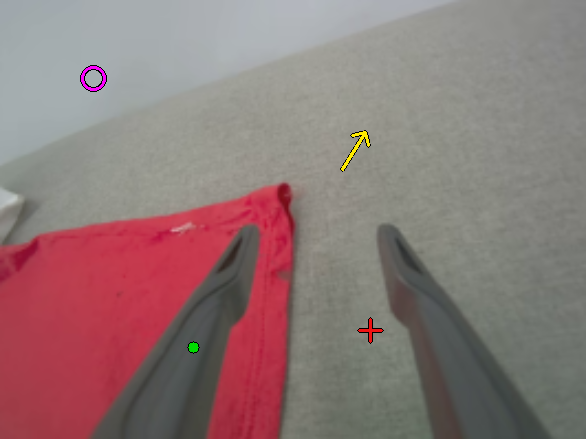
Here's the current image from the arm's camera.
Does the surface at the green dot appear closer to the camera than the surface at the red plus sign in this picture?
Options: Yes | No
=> Yes
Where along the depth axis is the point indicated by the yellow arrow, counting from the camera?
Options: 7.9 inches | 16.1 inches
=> 7.9 inches
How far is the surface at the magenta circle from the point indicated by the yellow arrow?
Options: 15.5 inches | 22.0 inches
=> 22.0 inches
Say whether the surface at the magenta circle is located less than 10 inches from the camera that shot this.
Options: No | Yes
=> No
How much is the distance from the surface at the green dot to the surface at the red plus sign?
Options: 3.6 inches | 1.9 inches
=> 3.6 inches
